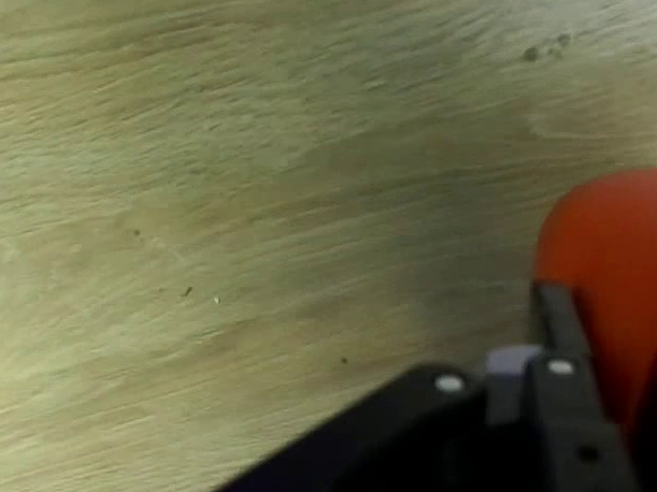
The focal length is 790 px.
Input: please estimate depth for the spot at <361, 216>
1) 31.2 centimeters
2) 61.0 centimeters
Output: 1)
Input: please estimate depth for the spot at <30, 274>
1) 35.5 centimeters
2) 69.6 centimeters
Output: 1)
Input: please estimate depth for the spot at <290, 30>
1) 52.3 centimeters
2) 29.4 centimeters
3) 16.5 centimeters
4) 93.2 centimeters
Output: 2)
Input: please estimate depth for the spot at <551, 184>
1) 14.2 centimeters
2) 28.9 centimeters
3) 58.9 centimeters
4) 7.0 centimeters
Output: 2)
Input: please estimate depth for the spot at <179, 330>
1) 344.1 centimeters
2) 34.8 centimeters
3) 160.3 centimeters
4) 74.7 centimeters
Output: 2)
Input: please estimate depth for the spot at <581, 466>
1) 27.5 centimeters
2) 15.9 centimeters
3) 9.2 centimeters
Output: 3)
